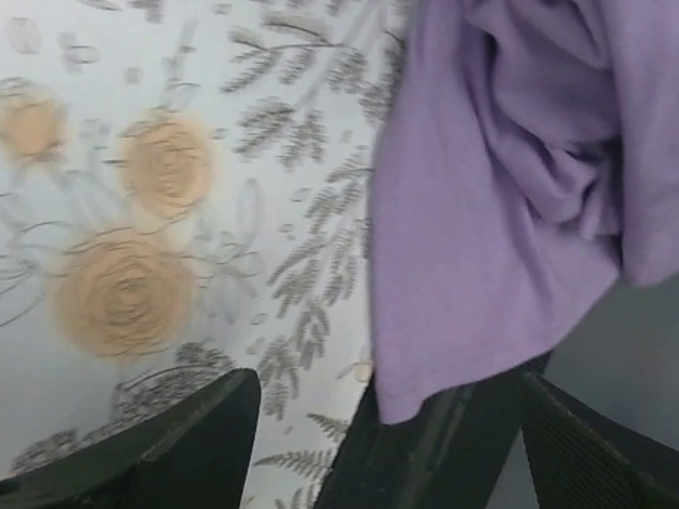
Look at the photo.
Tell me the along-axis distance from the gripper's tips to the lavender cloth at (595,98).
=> About 12.7 cm.
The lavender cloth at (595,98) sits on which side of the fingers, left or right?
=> Right.
